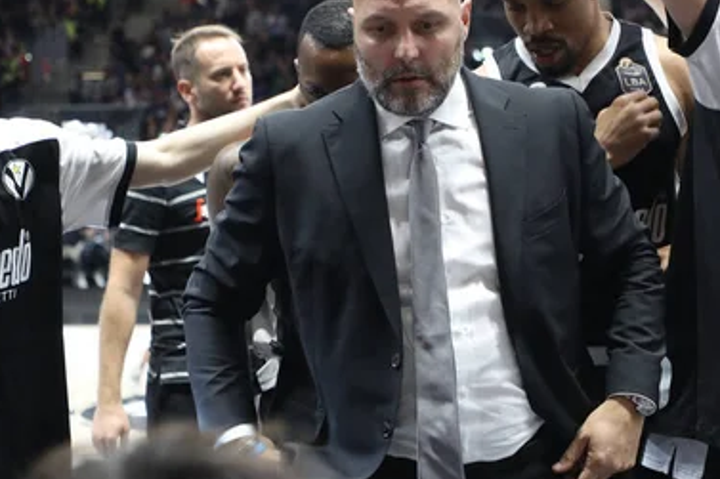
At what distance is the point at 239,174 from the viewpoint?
286 cm

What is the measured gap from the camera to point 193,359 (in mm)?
2806

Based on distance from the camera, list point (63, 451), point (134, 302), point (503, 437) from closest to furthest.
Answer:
point (63, 451), point (503, 437), point (134, 302)

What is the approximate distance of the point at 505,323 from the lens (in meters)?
2.72

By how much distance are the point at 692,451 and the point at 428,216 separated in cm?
81

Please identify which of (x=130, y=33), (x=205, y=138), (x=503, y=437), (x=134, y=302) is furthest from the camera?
(x=130, y=33)

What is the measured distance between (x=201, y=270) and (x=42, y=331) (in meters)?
0.84

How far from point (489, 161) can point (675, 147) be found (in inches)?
32.3

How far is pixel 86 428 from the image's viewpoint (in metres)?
9.46

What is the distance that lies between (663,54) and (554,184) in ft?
3.05

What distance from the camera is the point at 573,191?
9.24ft

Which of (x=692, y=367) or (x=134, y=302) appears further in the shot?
(x=134, y=302)

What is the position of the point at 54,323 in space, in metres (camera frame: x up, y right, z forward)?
(-0.21, -0.78, 3.56)

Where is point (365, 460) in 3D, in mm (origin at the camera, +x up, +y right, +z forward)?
(-424, 11, 2668)

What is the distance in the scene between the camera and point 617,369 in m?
2.73

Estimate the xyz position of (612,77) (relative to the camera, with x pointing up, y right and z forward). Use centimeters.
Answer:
(41, 64, 351)

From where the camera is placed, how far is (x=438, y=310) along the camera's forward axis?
2.70 metres

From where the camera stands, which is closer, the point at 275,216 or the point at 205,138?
the point at 275,216

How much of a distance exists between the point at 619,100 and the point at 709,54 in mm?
614

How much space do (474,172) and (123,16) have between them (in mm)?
28538

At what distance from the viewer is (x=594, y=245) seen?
282 cm

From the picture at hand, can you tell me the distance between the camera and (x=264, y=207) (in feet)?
9.27

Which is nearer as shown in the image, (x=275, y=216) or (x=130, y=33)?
(x=275, y=216)
